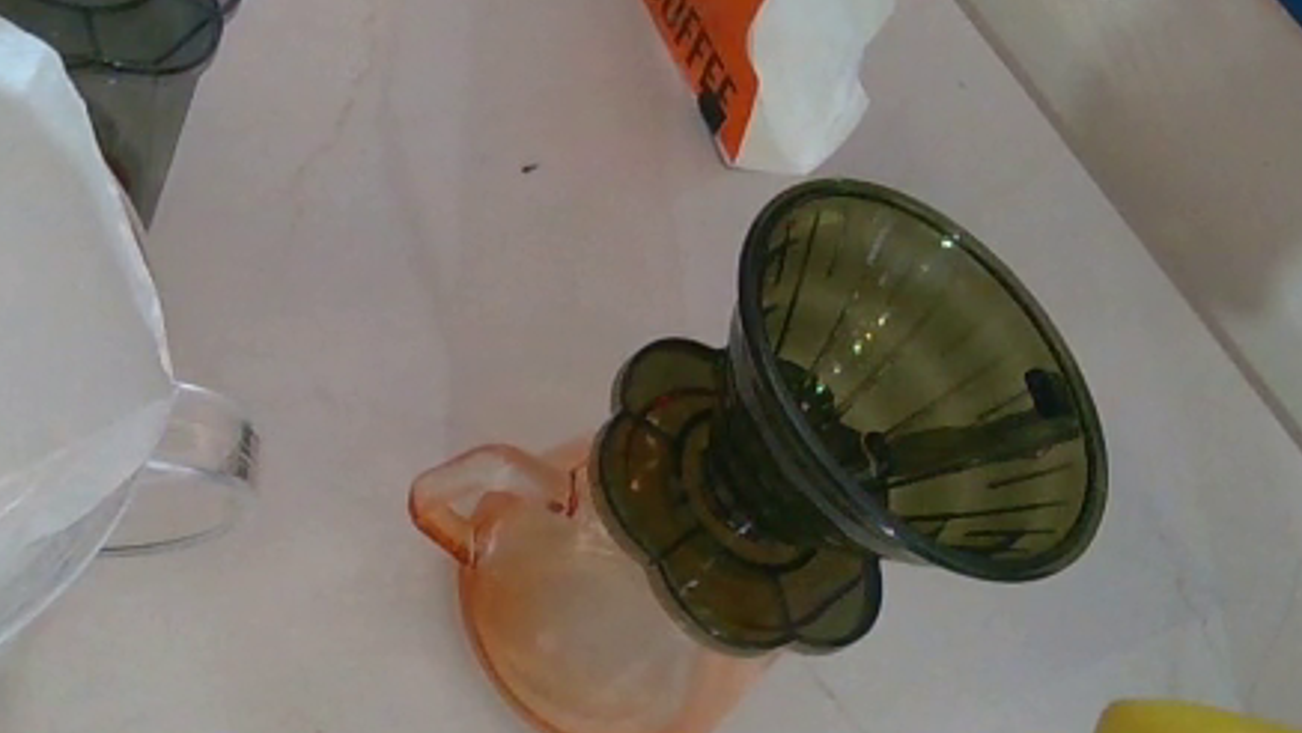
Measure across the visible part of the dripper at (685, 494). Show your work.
True size ≈ 18.3 cm
Edges: (463, 601), (1046, 321)
Size in the image = sqrt((1046 - 463)^2 + (601 - 321)^2) = 647 px
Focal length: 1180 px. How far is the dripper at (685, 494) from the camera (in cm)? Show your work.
Depth = focal length * true size / size in the image = 1180 * 18.3 / 647 = 33.4 cm
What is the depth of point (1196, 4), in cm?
72.8
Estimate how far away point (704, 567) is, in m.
0.303
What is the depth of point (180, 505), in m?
0.347
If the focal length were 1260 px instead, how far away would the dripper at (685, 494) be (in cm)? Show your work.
Depth = focal length * true size / size in the image = 1260 * 18.3 / 647 = 35.6 cm
